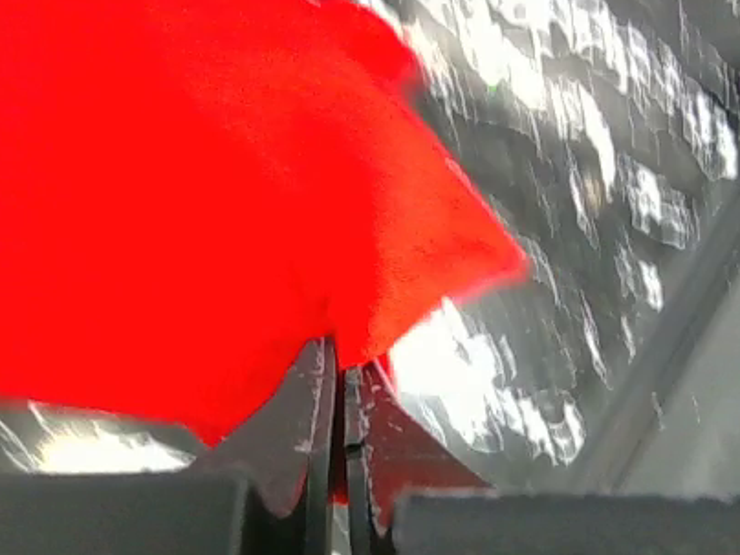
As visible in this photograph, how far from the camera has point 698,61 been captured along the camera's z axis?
17.75 inches

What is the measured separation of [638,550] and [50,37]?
263 millimetres

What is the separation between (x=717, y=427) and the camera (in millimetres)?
458

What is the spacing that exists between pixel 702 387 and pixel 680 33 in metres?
0.222

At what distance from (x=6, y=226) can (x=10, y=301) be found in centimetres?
2.5

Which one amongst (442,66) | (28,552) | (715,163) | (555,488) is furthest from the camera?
(715,163)

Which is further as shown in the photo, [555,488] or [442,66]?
[555,488]

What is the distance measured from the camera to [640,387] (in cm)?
44.1

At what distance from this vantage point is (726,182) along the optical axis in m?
0.461

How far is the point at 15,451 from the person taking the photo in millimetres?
323

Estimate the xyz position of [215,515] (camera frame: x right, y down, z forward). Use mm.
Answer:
(-9, 14, 41)

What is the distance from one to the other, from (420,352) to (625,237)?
0.491 feet

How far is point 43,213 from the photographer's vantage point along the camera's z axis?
9.18 inches

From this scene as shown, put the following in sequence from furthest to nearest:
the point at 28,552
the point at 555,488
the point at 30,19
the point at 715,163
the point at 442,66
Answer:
the point at 715,163, the point at 555,488, the point at 442,66, the point at 30,19, the point at 28,552

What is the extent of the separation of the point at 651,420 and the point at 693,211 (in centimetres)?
13.3

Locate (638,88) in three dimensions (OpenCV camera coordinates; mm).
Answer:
(163, -115, 436)

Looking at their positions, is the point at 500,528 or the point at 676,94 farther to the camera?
the point at 676,94

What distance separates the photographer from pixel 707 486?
1.501 feet

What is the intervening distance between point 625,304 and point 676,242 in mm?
54

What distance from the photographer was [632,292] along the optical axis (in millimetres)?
438

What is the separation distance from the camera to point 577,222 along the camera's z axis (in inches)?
16.66

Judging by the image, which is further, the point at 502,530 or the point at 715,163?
the point at 715,163

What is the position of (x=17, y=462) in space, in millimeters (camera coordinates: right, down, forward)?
(-162, 85, 323)
